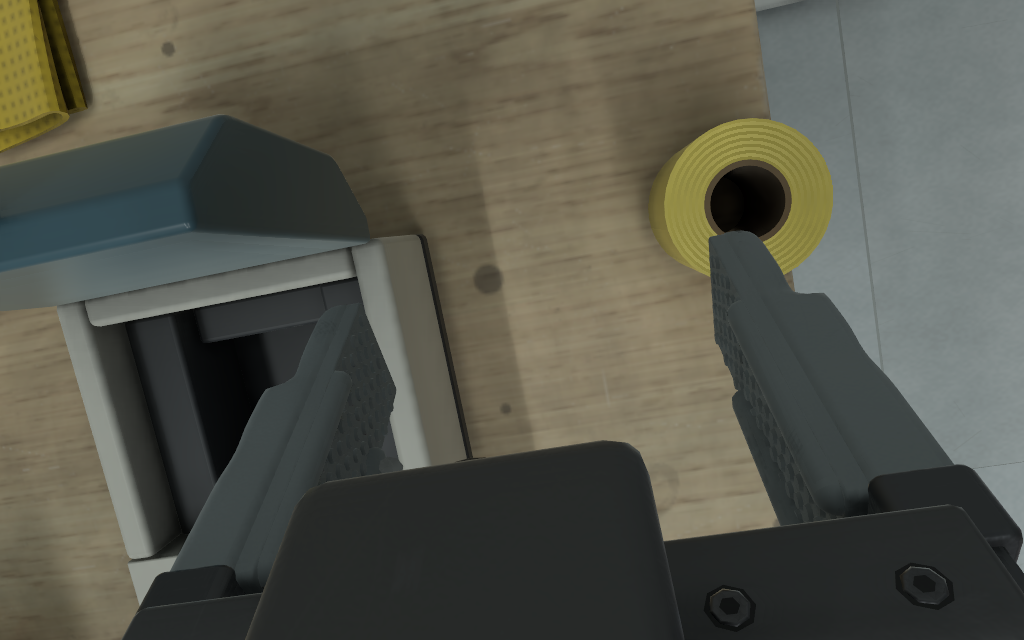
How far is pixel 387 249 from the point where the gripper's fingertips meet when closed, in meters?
0.095

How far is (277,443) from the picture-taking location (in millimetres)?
116

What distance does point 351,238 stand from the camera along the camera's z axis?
8.15 inches

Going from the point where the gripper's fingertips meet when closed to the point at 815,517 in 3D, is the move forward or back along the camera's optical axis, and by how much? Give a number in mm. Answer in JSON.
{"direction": "back", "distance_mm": 61}

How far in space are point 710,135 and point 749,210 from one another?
0.196 feet

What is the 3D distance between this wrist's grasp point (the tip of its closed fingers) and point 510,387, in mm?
148

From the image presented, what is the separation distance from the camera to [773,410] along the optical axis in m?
0.101

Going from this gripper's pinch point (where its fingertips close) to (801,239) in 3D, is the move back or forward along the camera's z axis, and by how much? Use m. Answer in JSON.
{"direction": "forward", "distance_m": 0.066}

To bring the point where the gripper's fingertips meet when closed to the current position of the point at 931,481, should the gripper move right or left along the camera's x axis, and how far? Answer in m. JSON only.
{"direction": "right", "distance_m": 0.044}

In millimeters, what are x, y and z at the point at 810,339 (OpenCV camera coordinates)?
(49, 3, 107)

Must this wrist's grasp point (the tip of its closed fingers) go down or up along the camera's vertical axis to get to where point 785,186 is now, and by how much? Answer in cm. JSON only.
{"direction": "up", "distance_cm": 4.5}

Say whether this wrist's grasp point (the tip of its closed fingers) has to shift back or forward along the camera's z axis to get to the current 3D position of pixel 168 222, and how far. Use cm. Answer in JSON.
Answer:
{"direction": "back", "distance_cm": 3.4}

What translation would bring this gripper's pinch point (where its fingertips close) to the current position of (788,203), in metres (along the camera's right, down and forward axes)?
(0.087, -0.039, 0.064)

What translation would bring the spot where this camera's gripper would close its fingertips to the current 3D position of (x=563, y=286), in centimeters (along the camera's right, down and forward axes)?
(1.6, -1.5, 13.5)

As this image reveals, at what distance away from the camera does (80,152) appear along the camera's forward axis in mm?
144

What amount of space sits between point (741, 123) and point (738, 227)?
0.062 m

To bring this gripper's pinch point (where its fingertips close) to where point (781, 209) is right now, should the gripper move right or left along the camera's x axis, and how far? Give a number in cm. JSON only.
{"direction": "right", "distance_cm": 8.6}

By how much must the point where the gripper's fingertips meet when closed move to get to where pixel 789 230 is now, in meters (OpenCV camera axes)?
(0.088, -0.030, 0.066)

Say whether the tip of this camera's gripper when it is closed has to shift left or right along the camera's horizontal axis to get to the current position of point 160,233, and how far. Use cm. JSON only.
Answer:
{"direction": "left", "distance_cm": 7.4}

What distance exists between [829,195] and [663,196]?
0.179 ft
